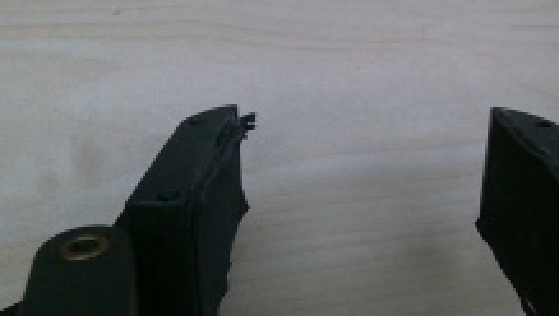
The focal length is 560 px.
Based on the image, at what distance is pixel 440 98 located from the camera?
130mm

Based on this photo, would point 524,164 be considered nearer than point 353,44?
Yes

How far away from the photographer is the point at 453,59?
13.4 centimetres

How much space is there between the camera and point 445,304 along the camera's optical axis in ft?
0.366

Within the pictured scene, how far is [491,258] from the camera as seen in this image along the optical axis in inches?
4.53

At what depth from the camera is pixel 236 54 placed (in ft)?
0.439

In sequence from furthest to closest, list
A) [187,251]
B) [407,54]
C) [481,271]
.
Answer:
[407,54] > [481,271] > [187,251]

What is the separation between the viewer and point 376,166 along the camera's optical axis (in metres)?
0.123

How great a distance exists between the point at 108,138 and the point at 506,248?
0.280 ft

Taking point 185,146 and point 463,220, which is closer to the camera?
point 185,146

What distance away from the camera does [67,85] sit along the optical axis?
130mm

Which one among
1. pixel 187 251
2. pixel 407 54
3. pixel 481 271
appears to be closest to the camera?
pixel 187 251

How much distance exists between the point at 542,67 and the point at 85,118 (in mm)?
111

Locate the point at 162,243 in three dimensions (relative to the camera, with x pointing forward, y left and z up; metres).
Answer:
(0.073, 0.015, -0.011)

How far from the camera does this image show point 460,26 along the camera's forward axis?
13.8 centimetres

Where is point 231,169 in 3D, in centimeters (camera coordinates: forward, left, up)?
(8.9, 0.7, -0.2)

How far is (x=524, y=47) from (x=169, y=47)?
0.089 m

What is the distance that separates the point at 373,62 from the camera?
0.134 metres

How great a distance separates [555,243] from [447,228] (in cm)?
4.3

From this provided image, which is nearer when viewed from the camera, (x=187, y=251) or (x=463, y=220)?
(x=187, y=251)

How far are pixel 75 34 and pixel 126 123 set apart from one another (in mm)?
28

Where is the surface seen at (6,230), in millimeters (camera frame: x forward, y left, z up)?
(117, 55, -15)
